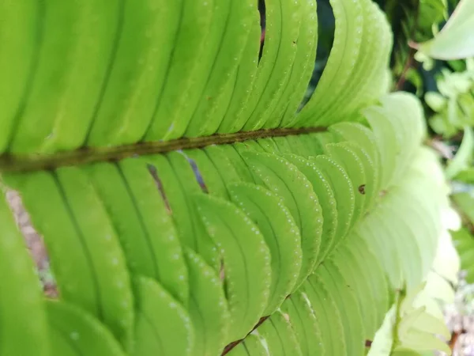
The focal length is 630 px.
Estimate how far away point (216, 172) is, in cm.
15.4
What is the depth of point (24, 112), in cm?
11.6
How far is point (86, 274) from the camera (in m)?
0.119
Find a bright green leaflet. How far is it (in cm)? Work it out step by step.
Position in the image: (238, 261)
Endpoints: (221, 199), (254, 324)
Span in pixels = √((254 - 221)² + (324 - 199)²) = 129 px
Real span ≈ 3.0 cm
Distance = focal length × real span / span in pixels = 630 × 3.0 / 129 = 14.7 cm
